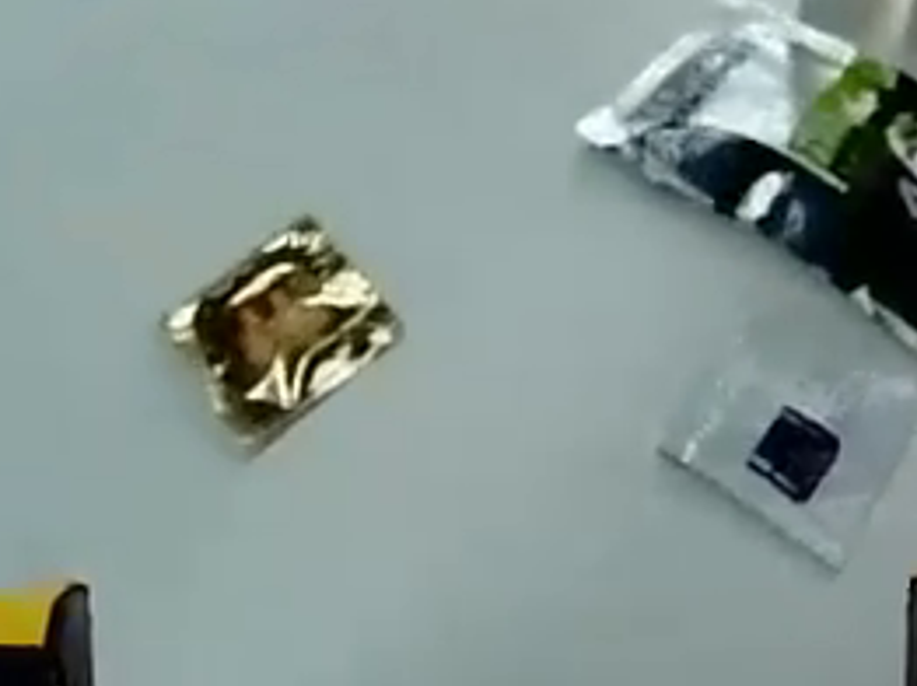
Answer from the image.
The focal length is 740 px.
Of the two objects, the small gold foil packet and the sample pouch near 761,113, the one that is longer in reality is the sample pouch.
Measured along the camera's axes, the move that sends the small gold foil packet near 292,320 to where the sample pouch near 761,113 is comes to 165 mm right, 74 mm up and 23 mm forward.
